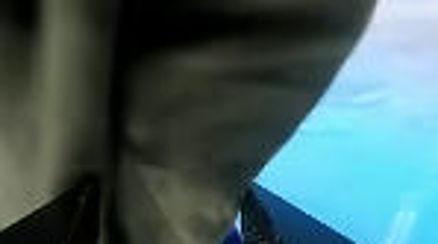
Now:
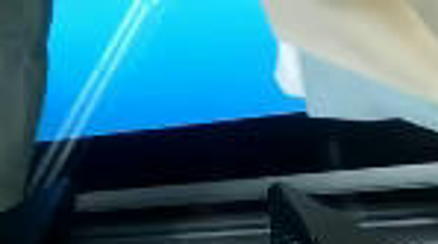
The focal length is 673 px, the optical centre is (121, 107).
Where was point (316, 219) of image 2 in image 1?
on the gripper
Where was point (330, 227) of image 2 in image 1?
on the gripper
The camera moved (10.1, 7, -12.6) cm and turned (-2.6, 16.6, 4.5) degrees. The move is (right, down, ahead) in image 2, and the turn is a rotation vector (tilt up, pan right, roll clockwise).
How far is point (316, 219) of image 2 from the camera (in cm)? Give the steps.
Same point in image 1: it moves with the camera, so can't triangulate
Estimated depth ~ 15.0 cm
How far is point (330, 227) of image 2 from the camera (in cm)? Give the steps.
Same point in image 1: it moves with the camera, so can't triangulate
Estimated depth ~ 14.5 cm
